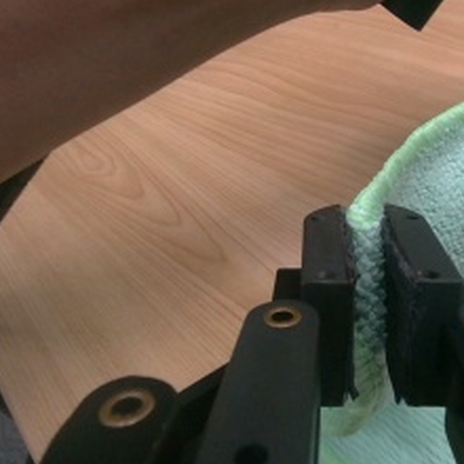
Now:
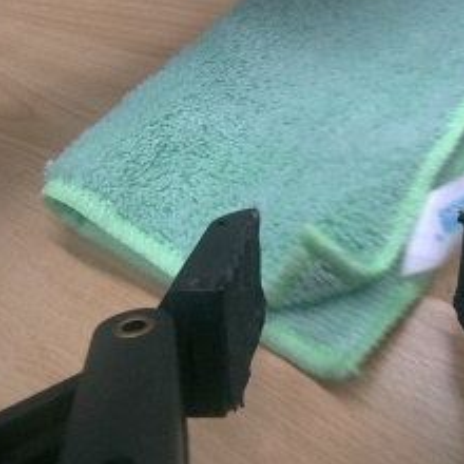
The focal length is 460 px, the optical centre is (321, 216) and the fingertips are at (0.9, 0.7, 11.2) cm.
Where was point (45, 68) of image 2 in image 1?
[233, 201]
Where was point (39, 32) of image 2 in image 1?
[225, 155]
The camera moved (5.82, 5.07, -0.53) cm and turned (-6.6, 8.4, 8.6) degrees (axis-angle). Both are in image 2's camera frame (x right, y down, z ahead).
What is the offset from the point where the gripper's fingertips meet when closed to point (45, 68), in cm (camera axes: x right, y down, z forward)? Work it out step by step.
Match in image 1: (233, 201)
Lens distortion: small
Corrected for the turn = (233, 201) rotated by (6.6, -8.4, -8.6) degrees = (154, 165)
Parallax in x = 154 - 45 = 109 px
Pixels from centre = 154 - 321 = -167 px
Depth = (focal length * move right - pixels from centre * move ahead) / parallax = (460 * 5.82 - (-167) * (-0.53)) / 109 = (2677.2 - 88.51) / 109 = 2588.69 / 109 = 23.7 cm
Right of the camera ≈ -14.4 cm
Down from the camera ≈ -7.7 cm
From the fingertips = (right, down, depth) - fingertips = (-14.4, -7.7, 23.7) - (0.9, 0.7, 11.2) = (-15.3, -8.4, 12.5) cm
Between the fingers? no
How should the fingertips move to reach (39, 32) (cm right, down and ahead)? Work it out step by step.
Match in image 1: (225, 155)
Lens distortion: small
Corrected for the turn = (225, 155) rotated by (6.6, -8.4, -8.6) degrees = (136, 118)
Parallax in x = 136 - 39 = 97 px
Pixels from centre = 136 - 321 = -185 px
Depth = (focal length * move right - pixels from centre * move ahead) / parallax = (460 * 5.82 - (-185) * (-0.53)) / 97 = (2677.2 - 98.05) / 97 = 2579.15 / 97 = 26.6 cm
Right of the camera ≈ -16.5 cm
Down from the camera ≈ -10.8 cm
From the fingertips = (right, down, depth) - fingertips = (-16.5, -10.8, 26.6) - (0.9, 0.7, 11.2) = (-17.4, -11.5, 15.4) cm
Between the fingers? no
